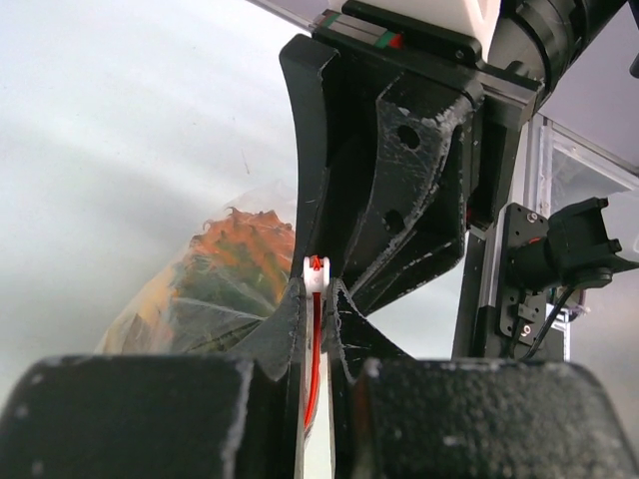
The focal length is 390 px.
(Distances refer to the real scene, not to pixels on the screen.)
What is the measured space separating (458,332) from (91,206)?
0.43 metres

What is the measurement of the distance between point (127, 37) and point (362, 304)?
47.0cm

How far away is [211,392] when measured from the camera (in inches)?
1.24

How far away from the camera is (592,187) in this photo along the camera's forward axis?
642 mm

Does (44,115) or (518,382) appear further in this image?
(44,115)

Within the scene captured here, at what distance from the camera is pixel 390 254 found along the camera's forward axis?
0.14m

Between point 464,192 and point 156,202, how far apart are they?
344 mm

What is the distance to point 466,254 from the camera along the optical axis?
0.52 m

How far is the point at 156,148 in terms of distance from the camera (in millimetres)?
422

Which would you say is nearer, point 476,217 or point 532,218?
point 476,217

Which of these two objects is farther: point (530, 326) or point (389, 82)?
point (530, 326)

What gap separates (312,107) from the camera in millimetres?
125

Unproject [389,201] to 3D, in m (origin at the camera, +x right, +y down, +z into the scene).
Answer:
(0.023, -0.011, 0.123)

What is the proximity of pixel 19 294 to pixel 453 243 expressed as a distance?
36.0cm

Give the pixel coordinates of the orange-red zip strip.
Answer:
(315, 364)

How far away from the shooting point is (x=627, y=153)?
2.224 ft

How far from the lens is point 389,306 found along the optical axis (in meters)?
0.44

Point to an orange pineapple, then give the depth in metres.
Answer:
(225, 259), 0.359 metres

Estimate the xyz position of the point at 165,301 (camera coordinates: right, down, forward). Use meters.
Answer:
(-0.133, 0.058, 0.335)
